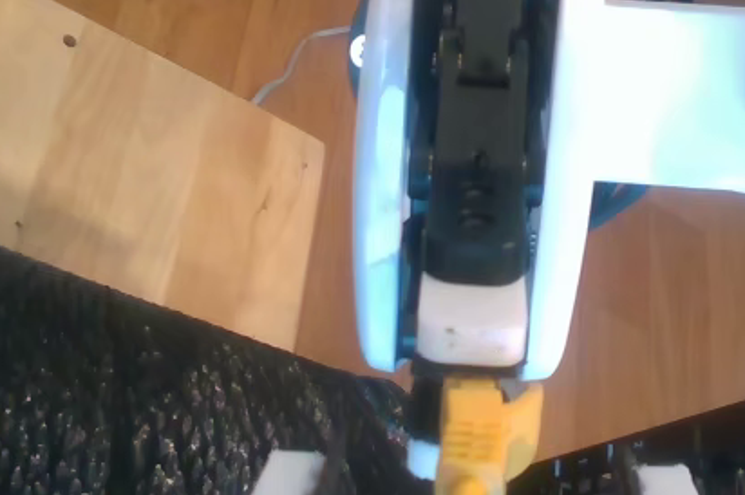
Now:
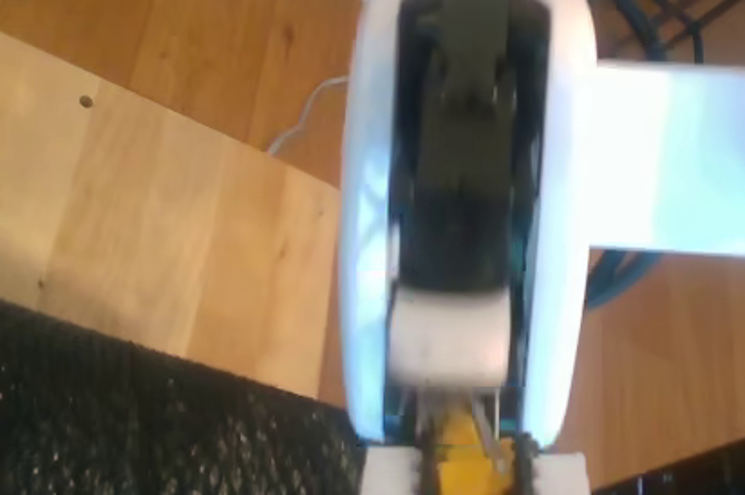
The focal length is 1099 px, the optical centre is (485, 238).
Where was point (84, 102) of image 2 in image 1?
[67, 41]
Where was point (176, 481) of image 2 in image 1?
[148, 428]
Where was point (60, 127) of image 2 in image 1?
[43, 65]
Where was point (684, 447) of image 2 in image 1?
[654, 414]
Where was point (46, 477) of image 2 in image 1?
[18, 418]
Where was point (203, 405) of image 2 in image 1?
[179, 353]
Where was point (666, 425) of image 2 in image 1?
[637, 392]
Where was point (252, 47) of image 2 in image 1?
out of view
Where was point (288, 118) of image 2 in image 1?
[274, 68]
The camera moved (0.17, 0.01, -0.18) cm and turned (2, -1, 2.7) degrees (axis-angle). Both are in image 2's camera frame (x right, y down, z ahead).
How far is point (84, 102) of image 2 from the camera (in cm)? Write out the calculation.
Same point in image 1: (67, 41)
Lens distortion: small
Without the rotation = (67, 41) rotated by (-2, 1, -2.7) degrees = (83, 101)
Disparity in x = 83 - 84 = -1 px, too small to triangulate
Depth ≈ 73.3 cm
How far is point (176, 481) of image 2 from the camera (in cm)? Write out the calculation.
Same point in image 1: (148, 428)
Lens distortion: small
Without the rotation = (148, 428) rotated by (-2, 1, -2.7) degrees = (177, 482)
Disparity in x = 177 - 176 = 1 px, too small to triangulate
Depth ≈ 49.9 cm
